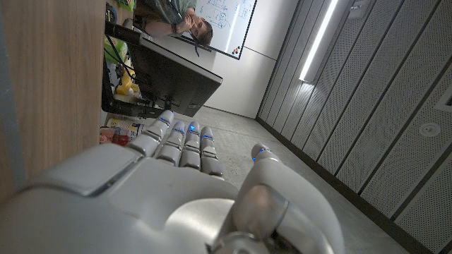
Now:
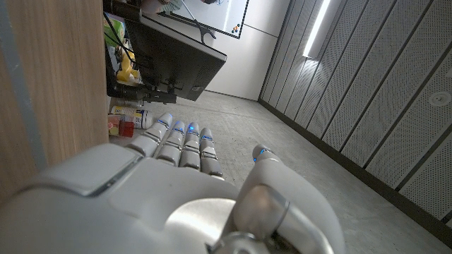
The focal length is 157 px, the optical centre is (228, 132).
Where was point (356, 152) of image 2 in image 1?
[350, 178]
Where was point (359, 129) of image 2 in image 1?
[353, 154]
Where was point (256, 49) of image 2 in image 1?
[256, 69]
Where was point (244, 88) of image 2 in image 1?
[242, 106]
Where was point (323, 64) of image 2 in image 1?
[318, 88]
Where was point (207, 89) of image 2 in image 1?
[205, 105]
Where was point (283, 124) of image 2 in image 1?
[279, 144]
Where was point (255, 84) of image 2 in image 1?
[253, 102]
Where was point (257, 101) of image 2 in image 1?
[255, 119]
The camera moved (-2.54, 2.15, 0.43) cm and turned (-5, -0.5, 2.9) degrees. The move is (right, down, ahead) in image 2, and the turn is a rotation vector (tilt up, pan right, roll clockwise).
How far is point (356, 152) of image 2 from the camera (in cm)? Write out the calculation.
In image 1: (350, 178)
Lens distortion: small
Corrected for the turn = (350, 178) rotated by (5, 0.5, -2.9) degrees = (352, 158)
Shift in y = 158 - 152 = 6 px, too small to triangulate
Depth by eye ≈ 127.7 cm
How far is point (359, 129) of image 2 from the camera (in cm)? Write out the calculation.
In image 1: (353, 154)
Lens distortion: small
Corrected for the turn = (353, 154) rotated by (5, 0.5, -2.9) degrees = (355, 134)
Shift in y = 134 - 129 = 5 px, too small to triangulate
Depth by eye ≈ 127.9 cm
